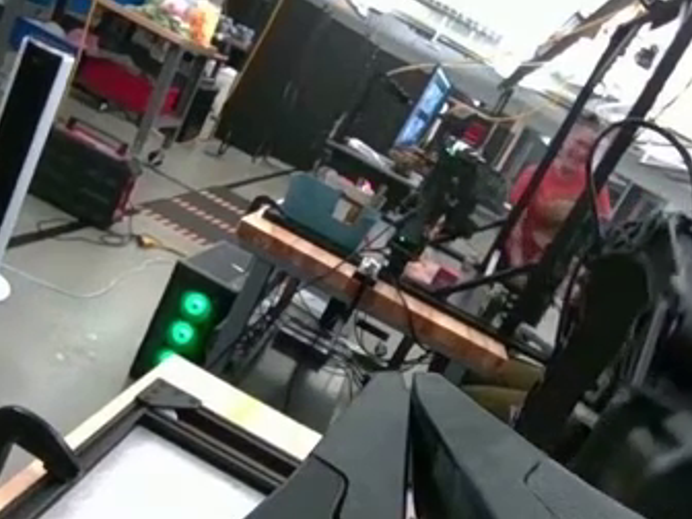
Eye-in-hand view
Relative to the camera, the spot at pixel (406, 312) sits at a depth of 168.9 cm.
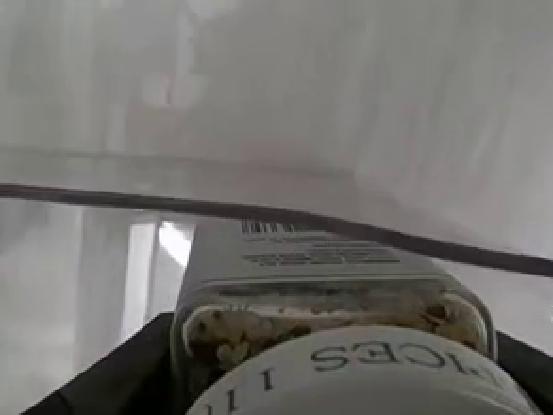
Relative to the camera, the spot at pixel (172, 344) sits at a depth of 8.4 cm.
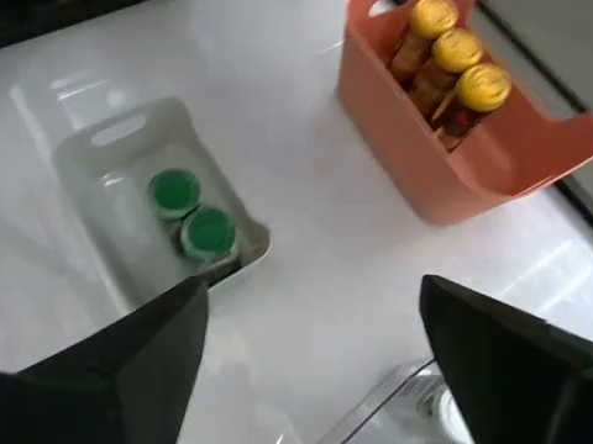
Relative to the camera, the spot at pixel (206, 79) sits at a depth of 52.8 cm.
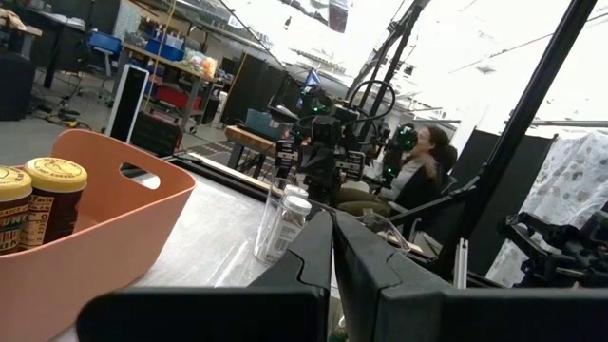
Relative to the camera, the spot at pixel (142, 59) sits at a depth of 433.6 cm.
